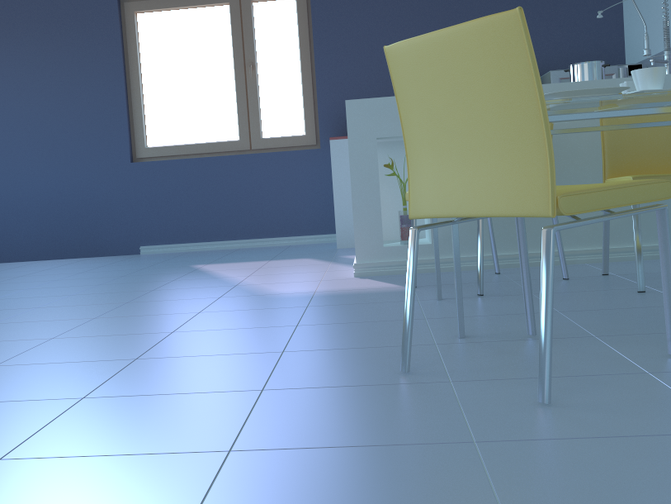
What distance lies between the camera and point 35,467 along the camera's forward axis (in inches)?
45.7

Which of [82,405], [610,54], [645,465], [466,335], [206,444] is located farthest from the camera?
[610,54]

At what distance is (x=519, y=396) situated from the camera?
1.39 meters

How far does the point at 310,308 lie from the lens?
8.34ft

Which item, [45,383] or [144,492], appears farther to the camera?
[45,383]

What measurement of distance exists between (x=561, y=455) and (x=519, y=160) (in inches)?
20.8

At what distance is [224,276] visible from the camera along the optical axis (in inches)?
147

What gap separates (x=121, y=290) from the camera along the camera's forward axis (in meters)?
3.41

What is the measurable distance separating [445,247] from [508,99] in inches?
79.2

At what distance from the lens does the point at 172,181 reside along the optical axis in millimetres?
5570

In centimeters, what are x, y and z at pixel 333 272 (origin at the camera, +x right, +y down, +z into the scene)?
(-1, 10, 359)

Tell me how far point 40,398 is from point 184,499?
714 mm

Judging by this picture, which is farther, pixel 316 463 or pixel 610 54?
pixel 610 54

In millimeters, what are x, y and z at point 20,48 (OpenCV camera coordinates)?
(-2445, -1577, 5536)

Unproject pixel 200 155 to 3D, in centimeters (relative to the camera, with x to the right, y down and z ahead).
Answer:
(-104, -74, 561)

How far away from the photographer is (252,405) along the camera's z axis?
1.43 metres

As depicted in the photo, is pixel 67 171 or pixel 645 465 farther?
pixel 67 171

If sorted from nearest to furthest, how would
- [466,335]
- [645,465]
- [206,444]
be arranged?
[645,465] < [206,444] < [466,335]

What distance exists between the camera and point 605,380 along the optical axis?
4.78 feet

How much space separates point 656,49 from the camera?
4754 millimetres

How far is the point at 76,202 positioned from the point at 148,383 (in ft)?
14.2

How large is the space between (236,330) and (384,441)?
1.11 m

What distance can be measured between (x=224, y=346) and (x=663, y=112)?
1279 millimetres
